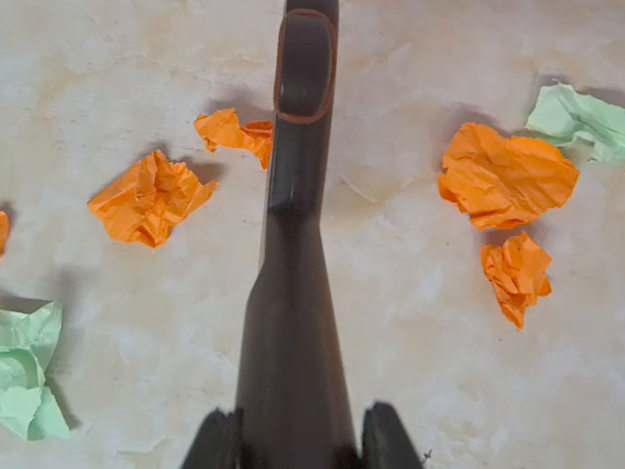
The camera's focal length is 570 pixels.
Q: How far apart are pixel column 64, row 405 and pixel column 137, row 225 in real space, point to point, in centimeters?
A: 9.9
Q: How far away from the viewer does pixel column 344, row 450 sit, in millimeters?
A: 87
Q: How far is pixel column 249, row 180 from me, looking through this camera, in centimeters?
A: 34.3
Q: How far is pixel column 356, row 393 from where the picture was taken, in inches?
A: 13.5
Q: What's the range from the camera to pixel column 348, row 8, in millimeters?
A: 349
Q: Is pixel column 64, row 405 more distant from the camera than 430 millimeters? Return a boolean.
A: False
